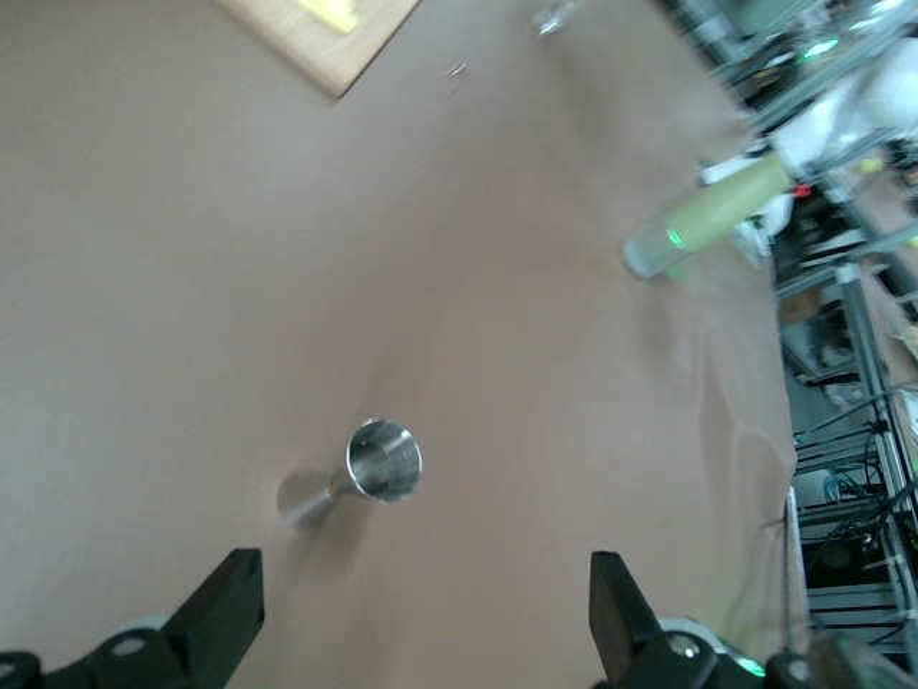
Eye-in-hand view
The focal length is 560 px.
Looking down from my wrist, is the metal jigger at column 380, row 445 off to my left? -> yes
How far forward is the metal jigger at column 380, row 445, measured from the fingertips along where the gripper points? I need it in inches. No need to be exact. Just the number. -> 7
